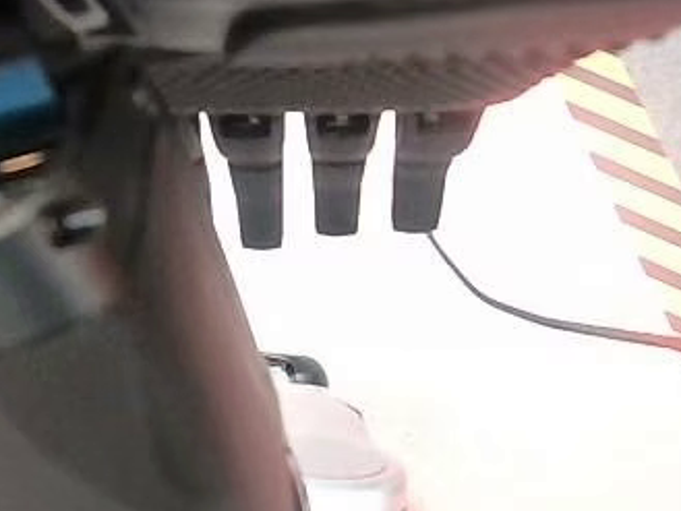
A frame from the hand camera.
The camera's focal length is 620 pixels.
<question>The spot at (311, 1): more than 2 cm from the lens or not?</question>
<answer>yep</answer>
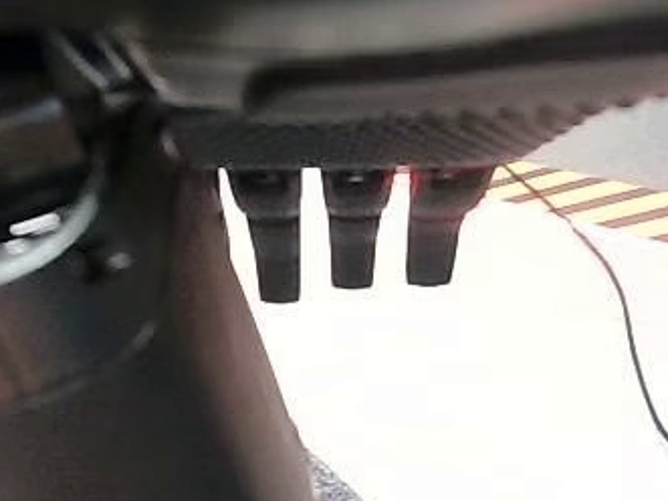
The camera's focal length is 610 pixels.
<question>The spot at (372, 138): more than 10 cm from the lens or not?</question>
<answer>nope</answer>
